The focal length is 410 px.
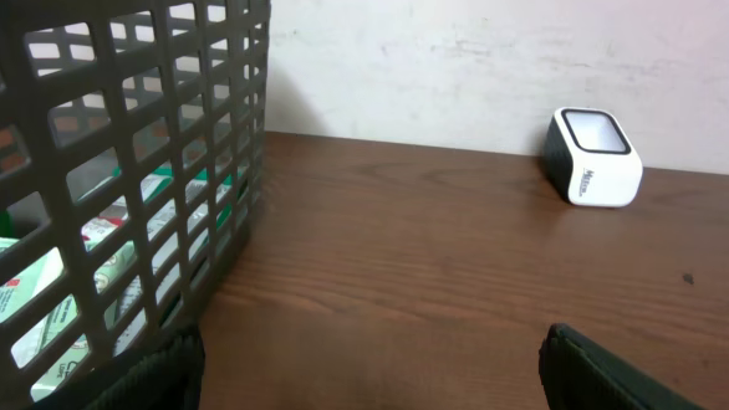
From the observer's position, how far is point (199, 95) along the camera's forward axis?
22.6 cm

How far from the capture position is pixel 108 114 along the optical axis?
155 mm

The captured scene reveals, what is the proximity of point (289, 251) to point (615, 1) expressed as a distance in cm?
50.6

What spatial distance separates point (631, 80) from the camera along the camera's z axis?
539mm

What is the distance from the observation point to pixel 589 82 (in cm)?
54.7

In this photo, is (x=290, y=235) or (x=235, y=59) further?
(x=290, y=235)

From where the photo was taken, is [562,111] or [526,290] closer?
[526,290]

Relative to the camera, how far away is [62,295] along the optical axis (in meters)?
0.152

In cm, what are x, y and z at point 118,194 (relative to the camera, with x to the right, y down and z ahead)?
(-10.3, -0.4, 17.2)

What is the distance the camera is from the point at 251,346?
29.3 cm

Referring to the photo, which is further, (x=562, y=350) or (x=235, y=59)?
(x=235, y=59)

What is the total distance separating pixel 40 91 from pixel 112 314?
0.378ft

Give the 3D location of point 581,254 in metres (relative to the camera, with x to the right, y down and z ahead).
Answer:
(0.223, 0.051, 0.406)

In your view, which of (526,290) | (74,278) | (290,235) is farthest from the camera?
(290,235)

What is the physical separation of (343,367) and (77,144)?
21.1 centimetres

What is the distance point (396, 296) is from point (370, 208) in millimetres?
138

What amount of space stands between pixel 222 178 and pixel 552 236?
0.340 meters

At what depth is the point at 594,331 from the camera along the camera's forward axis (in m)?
0.320

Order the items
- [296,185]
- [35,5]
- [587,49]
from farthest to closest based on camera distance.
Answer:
[587,49]
[296,185]
[35,5]

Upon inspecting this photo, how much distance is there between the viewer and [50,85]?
125 mm

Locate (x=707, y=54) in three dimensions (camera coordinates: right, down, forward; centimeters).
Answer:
(45.6, -20.1, 51.4)

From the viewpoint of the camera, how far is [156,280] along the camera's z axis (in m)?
0.220

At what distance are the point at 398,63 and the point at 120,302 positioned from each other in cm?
46.7
